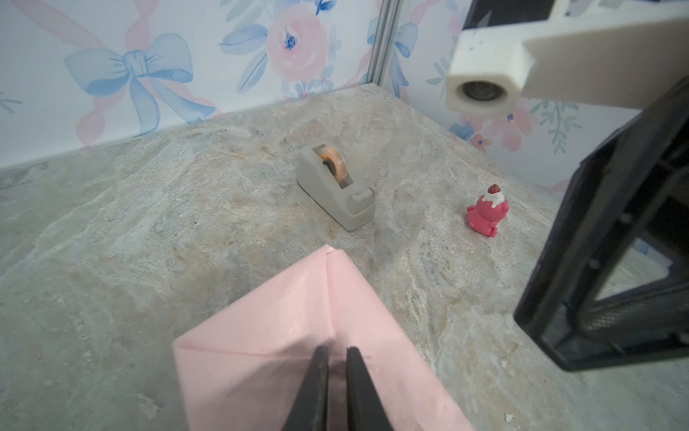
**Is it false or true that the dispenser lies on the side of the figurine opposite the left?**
False

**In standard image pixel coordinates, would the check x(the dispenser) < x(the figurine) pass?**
Yes

